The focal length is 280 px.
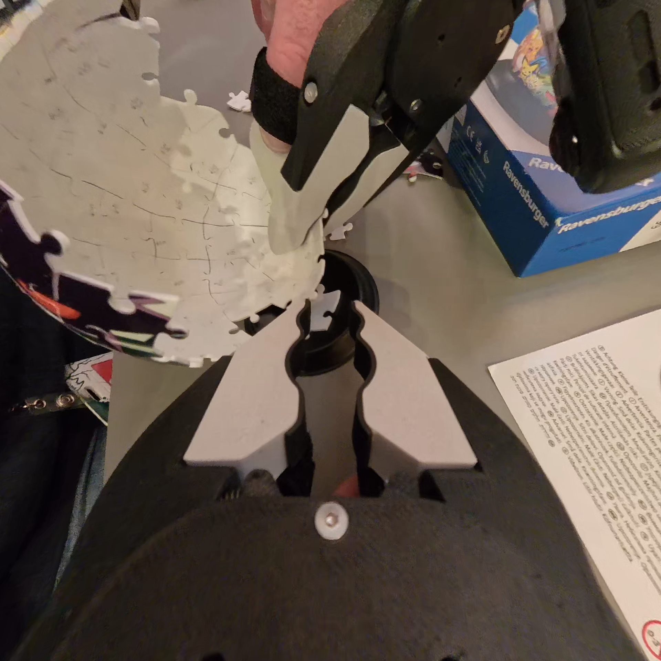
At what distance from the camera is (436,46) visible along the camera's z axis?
0.10 metres

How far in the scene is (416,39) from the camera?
0.309 ft

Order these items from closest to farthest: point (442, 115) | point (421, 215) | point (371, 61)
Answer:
point (371, 61) → point (442, 115) → point (421, 215)

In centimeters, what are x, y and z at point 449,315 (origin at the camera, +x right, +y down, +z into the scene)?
(7.0, -0.9, 16.3)

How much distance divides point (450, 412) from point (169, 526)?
6.8 centimetres

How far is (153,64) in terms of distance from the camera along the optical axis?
118mm

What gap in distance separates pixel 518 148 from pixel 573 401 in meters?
0.13

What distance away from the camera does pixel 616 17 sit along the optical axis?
0.07 meters

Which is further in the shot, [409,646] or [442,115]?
[442,115]

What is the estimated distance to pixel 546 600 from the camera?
41mm

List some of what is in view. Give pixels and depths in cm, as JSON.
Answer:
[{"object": "puzzle ball", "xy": [136, 200], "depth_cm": 13.4}, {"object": "black round stand", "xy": [343, 343], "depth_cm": 16.4}]

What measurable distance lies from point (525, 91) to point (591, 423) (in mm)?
174

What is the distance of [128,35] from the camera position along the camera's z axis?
102 millimetres

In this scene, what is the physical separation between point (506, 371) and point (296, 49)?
0.549ft

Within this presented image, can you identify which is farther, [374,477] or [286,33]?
[374,477]

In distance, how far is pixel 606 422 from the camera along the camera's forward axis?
0.13m

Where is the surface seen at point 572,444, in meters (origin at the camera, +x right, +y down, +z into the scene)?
(0.112, 0.053, 0.128)

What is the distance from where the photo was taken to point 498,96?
0.499 feet
